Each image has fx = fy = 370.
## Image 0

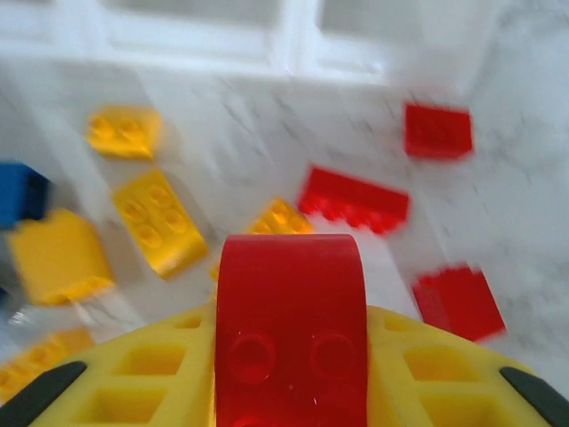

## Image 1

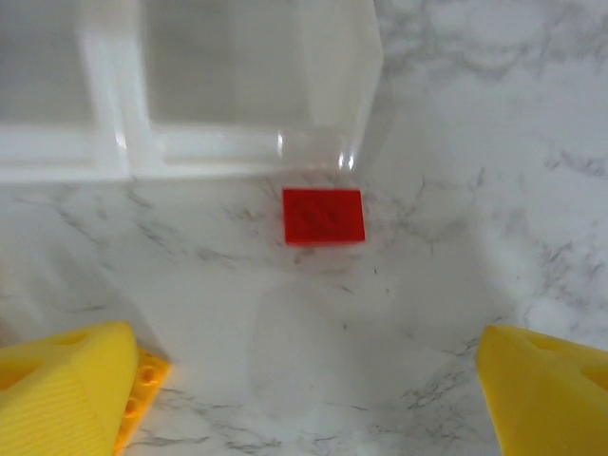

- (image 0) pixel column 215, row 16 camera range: 0.262m
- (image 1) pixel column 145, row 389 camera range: 0.182m
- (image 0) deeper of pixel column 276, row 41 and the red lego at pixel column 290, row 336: pixel column 276, row 41
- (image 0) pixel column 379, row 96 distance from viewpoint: 0.269m
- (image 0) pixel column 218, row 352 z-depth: 0.080m
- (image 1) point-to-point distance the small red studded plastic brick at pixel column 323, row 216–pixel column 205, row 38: 0.140m
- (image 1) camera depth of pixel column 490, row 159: 0.284m
